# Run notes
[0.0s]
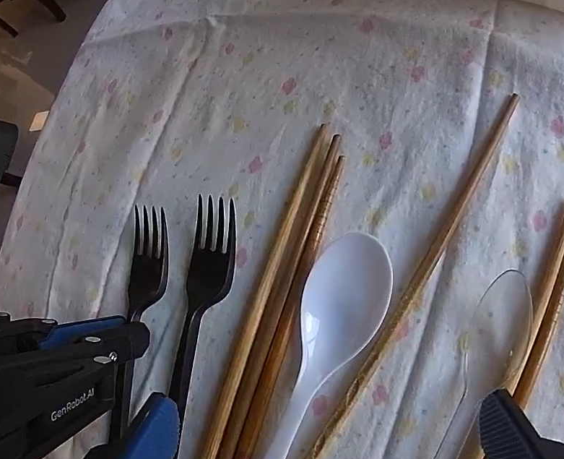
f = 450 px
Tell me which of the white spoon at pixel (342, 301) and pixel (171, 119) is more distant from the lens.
Pixel (171, 119).
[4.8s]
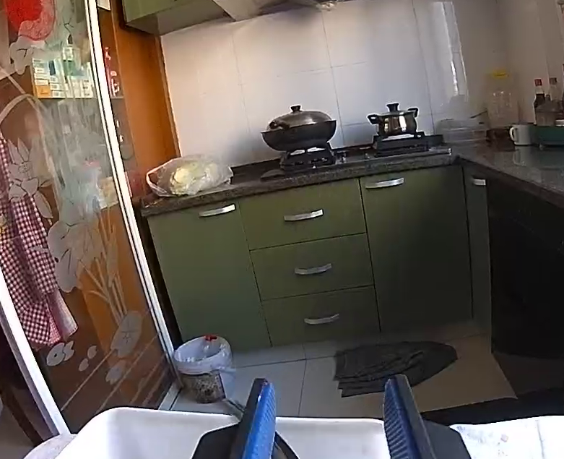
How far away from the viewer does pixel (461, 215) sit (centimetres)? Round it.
Around 165 cm.
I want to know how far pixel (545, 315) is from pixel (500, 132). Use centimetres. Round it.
Around 129 cm.
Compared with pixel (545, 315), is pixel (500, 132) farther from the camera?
Yes.
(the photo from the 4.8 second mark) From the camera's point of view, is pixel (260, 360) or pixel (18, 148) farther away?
Pixel (260, 360).
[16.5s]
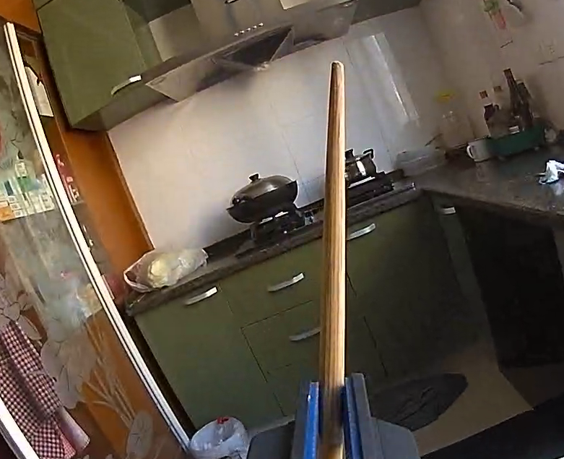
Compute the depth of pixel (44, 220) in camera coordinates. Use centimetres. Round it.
Around 147 cm.
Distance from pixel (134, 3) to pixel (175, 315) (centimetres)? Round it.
Around 146 cm.
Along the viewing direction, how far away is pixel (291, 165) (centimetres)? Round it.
Around 222 cm.
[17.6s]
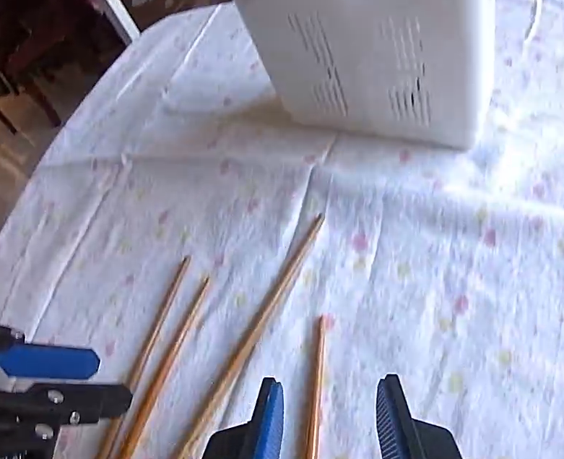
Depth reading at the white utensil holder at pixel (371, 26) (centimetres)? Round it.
Around 21 cm.
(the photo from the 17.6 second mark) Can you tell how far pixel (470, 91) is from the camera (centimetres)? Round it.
Around 22 cm.
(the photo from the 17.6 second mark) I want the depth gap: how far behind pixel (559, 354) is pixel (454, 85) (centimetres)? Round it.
Around 4 cm.
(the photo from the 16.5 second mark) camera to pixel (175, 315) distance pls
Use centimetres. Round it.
Around 175 cm.
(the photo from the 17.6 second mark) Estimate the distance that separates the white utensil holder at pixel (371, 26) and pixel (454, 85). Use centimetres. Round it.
Around 5 cm.
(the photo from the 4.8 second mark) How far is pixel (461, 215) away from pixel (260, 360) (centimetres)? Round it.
Around 107 cm.
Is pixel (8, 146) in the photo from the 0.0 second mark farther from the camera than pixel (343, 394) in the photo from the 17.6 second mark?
No.
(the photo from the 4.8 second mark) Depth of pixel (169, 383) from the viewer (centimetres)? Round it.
Around 179 cm.
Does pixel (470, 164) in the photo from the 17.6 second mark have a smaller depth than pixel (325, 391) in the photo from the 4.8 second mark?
Yes.
